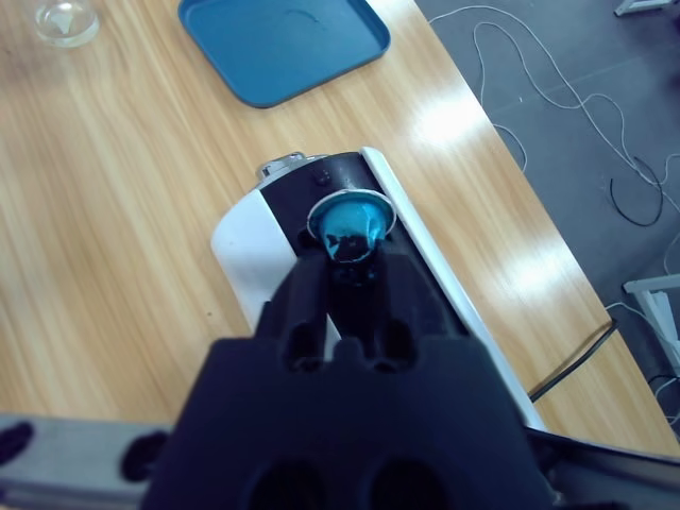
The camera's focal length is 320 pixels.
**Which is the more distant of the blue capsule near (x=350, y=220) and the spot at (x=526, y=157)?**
spot at (x=526, y=157)

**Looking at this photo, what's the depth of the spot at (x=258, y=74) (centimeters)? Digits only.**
37.5

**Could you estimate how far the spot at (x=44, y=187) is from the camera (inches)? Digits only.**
11.6

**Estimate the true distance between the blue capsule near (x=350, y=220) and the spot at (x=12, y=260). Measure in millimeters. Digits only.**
345

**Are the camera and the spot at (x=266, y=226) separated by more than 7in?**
No.

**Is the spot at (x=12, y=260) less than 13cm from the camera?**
No.

